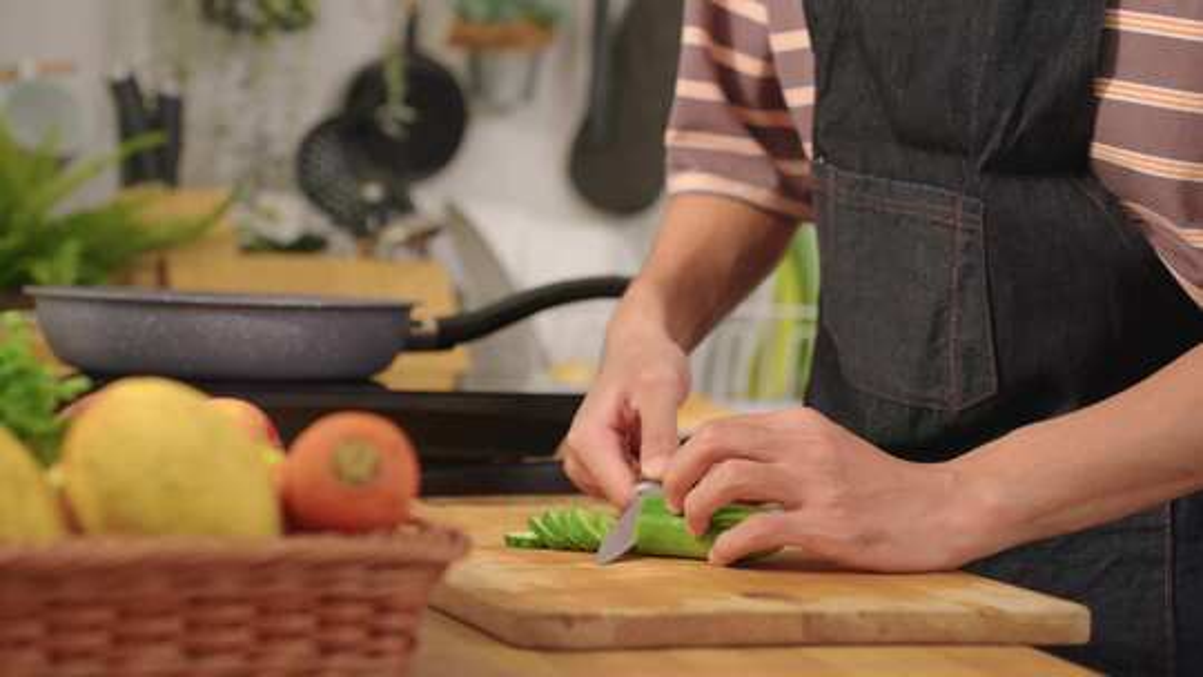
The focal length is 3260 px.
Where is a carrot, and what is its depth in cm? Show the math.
Location: (350, 475)
Opposite edges: (284, 486), (417, 462)
Span in pixels = √((417 − 284)² + (486 − 462)²) = 135 px
Actual span ≈ 5.8 cm
Depth = focal length × actual span ÷ span in pixels = 3260 × 5.8 ÷ 135 = 140.1 cm
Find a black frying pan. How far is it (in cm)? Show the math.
Location: (266, 330)
Opposite edges: (47, 339), (622, 290)
Span in pixels = √((622 − 47)² + (339 − 290)²) = 577 px
Actual span ≈ 39.6 cm
Depth = focal length × actual span ÷ span in pixels = 3260 × 39.6 ÷ 577 = 223.7 cm
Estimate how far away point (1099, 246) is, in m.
2.00
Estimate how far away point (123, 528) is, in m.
1.36
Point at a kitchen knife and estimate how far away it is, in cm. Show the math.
Location: (627, 524)
Opposite edges: (602, 562), (653, 482)
Span in pixels = √((653 − 602)² + (562 − 482)²) = 95 px
Actual span ≈ 5.3 cm
Depth = focal length × actual span ÷ span in pixels = 3260 × 5.3 ÷ 95 = 181.9 cm
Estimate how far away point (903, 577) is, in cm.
182.2
